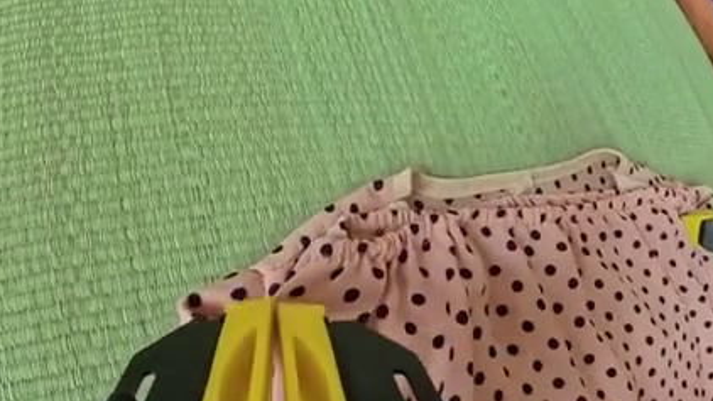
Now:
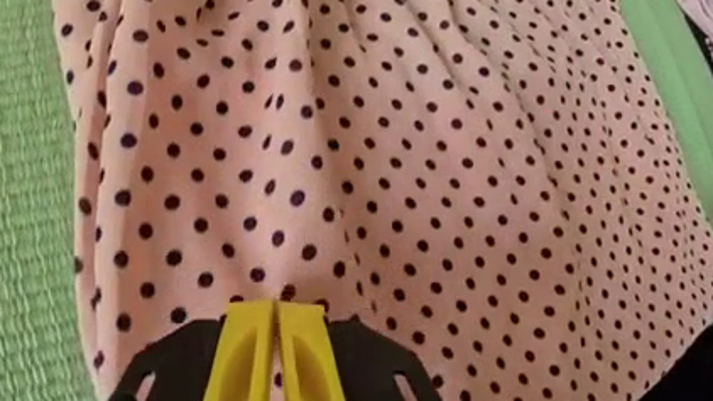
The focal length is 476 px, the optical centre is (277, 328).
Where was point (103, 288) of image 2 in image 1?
out of view
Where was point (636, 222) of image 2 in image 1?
out of view
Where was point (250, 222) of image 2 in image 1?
out of view
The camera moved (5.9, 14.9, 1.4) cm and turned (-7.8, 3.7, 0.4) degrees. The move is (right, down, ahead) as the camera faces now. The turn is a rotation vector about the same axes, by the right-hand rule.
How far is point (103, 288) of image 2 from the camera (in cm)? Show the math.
Same point in image 1: out of view, so can't triangulate
Estimated depth: about 17.6 cm
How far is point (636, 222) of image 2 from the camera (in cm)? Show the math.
Same point in image 1: out of view, so can't triangulate
Estimated depth: about 30.7 cm
